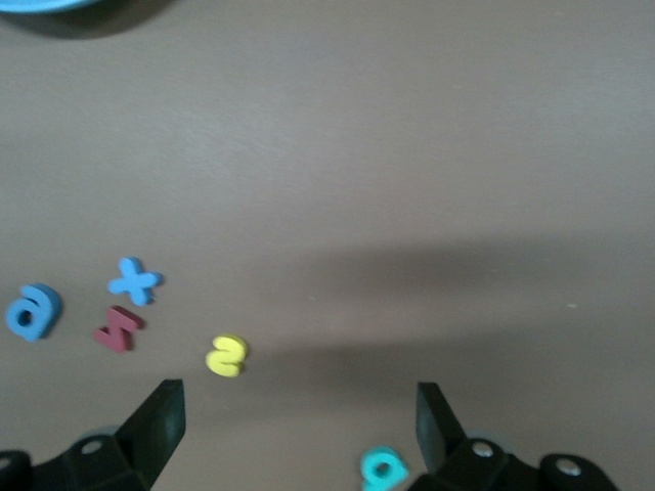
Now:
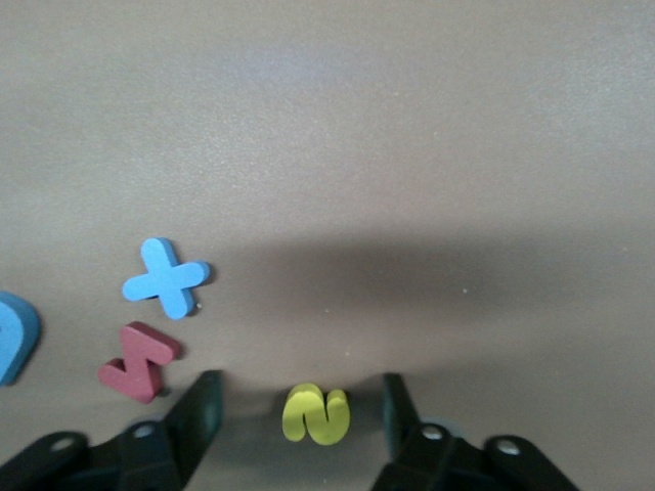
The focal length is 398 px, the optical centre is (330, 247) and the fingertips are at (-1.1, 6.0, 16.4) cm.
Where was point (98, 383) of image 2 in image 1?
[94, 340]
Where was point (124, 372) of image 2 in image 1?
[108, 335]
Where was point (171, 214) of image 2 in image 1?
[138, 242]
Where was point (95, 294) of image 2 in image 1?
[92, 287]
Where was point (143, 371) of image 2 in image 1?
[120, 335]
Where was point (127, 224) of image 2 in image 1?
[111, 247]
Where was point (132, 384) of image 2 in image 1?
[113, 342]
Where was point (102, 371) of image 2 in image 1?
[96, 334]
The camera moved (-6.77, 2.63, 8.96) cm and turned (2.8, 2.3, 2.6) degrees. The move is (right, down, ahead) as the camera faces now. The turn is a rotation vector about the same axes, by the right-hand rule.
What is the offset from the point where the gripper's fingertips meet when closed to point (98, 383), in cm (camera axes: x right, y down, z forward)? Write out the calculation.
Same point in image 1: (94, 340)
Lens distortion: small, but the shift is too small to rely on once the turn is undone
Depth by eye ≈ 15.2 cm
Right of the camera ≈ -9.0 cm
Down from the camera ≈ 5.3 cm
From the fingertips = (right, down, depth) - fingertips = (-9.0, 5.3, 15.2) - (-1.1, 6.0, 16.4) = (-7.9, -0.7, -1.2) cm
Between the fingers? no
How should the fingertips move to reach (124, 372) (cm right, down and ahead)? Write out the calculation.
Same point in image 1: (108, 335)
Lens distortion: small
Corrected for the turn = (108, 335) rotated by (-2.8, -2.3, -2.6) degrees = (88, 369)
Shift in x = 88 - 124 = -36 px
Pixels from centre = 88 - 330 = -242 px
Depth = (focal length * move right - pixels from centre * move ahead) / shift = (398 * (-6.77) - (-242) * 8.96) / (-36) = (-2694.46 - (-2168.32)) / (-36) = -526.14 / (-36) = 14.6 cm
Right of the camera = (x - centre x) * depth / focal length = (124 - 330) * 14.6 / 398 = -7.6 cm
Down from the camera = (y - centre y) * depth / focal length = (372 - 247) * 14.6 / 398 = 4.6 cm
From the fingertips = (right, down, depth) - fingertips = (-7.6, 4.6, 14.6) - (-1.1, 6.0, 16.4) = (-6.5, -1.4, -1.8) cm
Between the fingers? no
